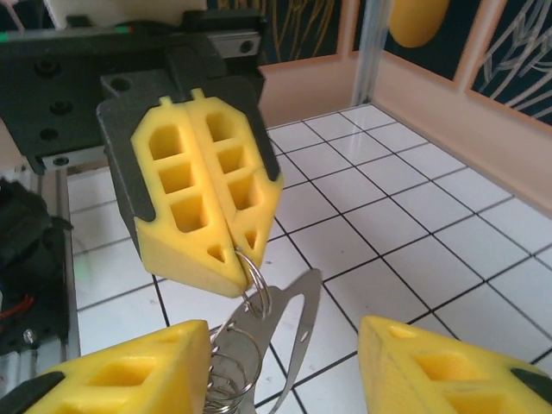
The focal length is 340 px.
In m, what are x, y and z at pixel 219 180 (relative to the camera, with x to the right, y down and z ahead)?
(-0.018, -0.010, 0.109)

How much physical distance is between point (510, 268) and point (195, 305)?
1.434 feet

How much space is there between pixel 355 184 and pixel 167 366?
1.904ft

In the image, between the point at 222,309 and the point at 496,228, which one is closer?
the point at 222,309

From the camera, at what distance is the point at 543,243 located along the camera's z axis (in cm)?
51.0

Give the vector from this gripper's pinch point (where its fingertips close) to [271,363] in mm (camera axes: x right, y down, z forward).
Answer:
(-7, 136, 285)

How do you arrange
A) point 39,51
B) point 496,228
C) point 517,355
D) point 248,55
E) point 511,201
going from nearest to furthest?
point 39,51 < point 248,55 < point 517,355 < point 496,228 < point 511,201

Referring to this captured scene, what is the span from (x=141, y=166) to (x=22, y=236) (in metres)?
0.368

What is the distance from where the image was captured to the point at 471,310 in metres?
0.428

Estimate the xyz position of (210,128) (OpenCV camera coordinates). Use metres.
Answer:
(-0.023, -0.028, 0.117)

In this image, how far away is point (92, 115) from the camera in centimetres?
12.3

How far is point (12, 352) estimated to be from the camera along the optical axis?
382 mm

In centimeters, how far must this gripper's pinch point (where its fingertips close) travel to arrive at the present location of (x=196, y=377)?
2.5

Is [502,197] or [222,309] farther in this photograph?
[502,197]

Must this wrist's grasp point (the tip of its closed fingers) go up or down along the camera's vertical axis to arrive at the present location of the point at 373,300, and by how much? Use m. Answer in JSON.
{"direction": "down", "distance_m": 0.082}

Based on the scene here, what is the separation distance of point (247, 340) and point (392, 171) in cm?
59.0

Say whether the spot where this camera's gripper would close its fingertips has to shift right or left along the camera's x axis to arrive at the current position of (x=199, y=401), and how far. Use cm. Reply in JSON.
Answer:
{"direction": "left", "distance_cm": 2.1}

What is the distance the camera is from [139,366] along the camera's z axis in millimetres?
71

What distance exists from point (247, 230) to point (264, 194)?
14 mm

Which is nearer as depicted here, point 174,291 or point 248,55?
point 248,55

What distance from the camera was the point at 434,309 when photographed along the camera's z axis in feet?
1.407

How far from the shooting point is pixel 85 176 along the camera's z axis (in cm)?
63.2

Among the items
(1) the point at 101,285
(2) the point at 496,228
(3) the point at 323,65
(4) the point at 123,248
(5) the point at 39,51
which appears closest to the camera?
(5) the point at 39,51

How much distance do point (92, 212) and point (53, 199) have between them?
0.283 feet

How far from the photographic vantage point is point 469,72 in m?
0.649

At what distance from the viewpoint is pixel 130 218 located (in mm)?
106

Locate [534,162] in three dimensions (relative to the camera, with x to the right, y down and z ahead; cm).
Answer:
(45.3, -8.4, 59.1)
